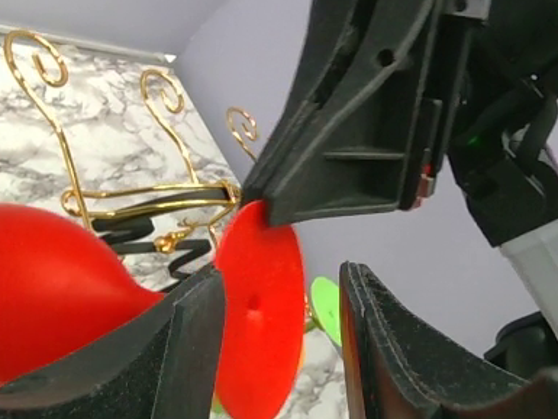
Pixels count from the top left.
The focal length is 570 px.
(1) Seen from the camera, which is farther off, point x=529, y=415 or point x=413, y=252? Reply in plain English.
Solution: Point x=413, y=252, by depth.
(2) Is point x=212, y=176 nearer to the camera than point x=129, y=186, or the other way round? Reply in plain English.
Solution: Point x=129, y=186 is nearer.
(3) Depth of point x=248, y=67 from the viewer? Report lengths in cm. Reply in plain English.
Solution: Depth: 106.2 cm.
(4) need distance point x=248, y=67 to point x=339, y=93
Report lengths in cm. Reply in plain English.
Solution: Looks like 88.0 cm.
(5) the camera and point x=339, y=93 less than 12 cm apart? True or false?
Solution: False
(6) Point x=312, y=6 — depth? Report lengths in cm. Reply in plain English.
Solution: Approximately 24.0 cm.
